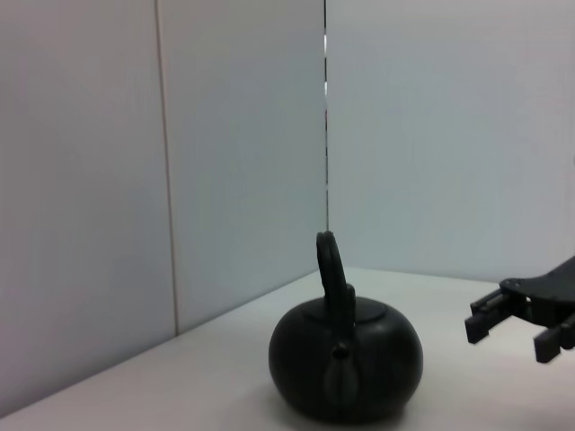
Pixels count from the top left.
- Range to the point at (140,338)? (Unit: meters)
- 0.619 meters.
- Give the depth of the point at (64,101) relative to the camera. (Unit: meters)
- 0.513 meters.
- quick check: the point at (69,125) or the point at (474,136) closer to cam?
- The point at (69,125).
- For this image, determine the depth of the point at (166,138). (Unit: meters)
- 0.626 meters.
